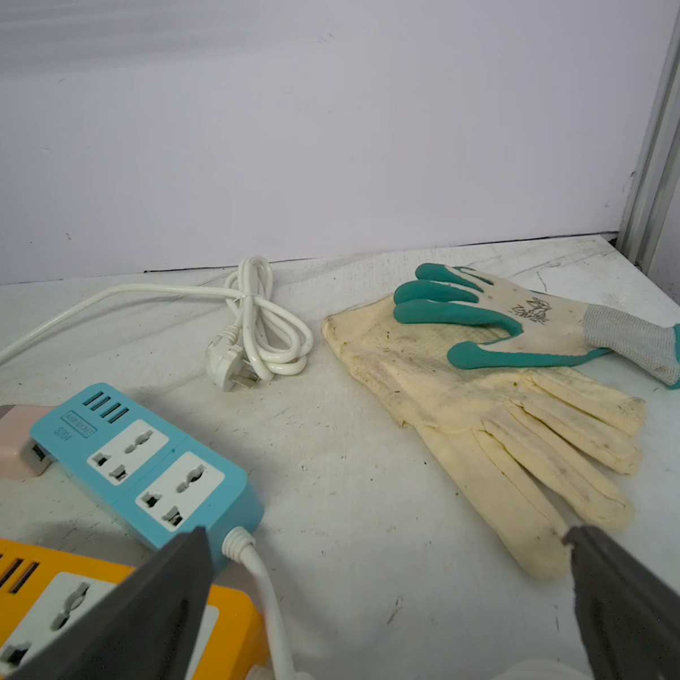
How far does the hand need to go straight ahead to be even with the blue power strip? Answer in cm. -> Around 8.6 centimetres.
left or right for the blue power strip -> Left.
